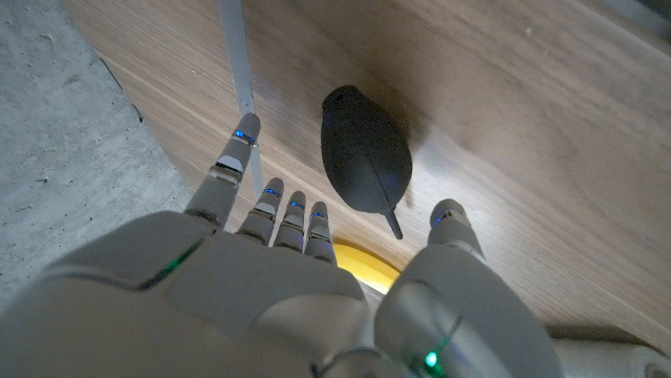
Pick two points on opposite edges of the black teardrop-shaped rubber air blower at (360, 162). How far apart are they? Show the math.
True span ≈ 5.2 cm
Endpoints: (323, 162), (411, 162)
Apparent span = 411 - 323 = 88 px
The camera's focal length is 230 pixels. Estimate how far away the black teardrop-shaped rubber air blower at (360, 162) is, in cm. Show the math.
Depth = focal length · true span / apparent span = 230 · 5.2 / 88 = 13.6 cm
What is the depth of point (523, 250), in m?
0.18
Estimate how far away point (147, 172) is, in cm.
45.3
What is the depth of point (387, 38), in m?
0.12
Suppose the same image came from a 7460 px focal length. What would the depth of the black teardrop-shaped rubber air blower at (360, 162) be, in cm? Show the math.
Depth = focal length · true span / apparent span = 7460 · 5.2 / 88 = 440.8 cm
